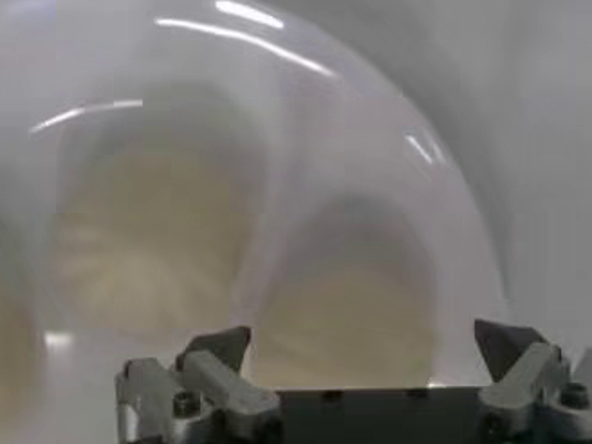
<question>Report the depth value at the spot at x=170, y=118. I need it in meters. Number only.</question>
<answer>0.273</answer>
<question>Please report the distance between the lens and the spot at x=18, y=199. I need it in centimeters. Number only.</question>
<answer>26.7</answer>
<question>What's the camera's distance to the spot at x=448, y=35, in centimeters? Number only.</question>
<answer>29.6</answer>
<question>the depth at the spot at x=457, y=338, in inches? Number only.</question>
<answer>11.0</answer>
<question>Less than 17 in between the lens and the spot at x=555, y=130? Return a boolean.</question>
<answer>true</answer>
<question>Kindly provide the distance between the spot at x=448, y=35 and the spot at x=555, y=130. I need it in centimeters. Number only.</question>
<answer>7.5</answer>
